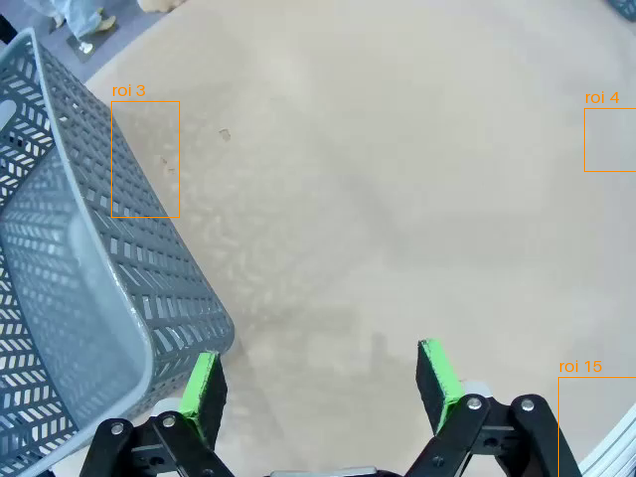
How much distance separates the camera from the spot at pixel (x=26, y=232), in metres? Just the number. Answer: 0.292
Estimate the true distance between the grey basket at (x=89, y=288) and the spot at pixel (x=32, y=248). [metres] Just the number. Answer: 0.100
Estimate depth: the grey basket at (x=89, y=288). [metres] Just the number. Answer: 0.271
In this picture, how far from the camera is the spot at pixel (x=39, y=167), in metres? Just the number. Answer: 0.302
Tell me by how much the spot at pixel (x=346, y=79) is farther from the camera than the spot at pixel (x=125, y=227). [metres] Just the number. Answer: 0.086
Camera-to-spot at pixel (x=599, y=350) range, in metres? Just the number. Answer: 0.214
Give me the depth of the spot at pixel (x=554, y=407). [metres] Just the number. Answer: 0.212
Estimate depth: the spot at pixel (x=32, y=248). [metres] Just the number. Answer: 0.287
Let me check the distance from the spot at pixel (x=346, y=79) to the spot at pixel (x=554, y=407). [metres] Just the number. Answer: 0.311
